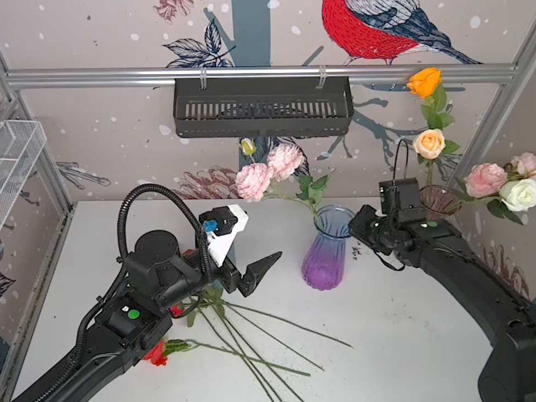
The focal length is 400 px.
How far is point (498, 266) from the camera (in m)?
1.05
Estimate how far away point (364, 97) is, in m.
1.04
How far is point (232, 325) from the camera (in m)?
0.96
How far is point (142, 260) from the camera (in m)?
0.51
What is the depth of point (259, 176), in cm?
73.6
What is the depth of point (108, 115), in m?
1.08
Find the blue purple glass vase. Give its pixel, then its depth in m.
(323, 265), 1.095 m
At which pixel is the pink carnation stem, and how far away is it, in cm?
(487, 179), 82.9 cm
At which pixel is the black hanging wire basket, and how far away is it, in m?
(229, 110), 1.097 m
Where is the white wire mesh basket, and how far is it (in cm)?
(3, 155), 91.9 cm
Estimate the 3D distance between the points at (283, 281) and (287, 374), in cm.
24.6
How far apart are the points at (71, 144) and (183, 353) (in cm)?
67.5
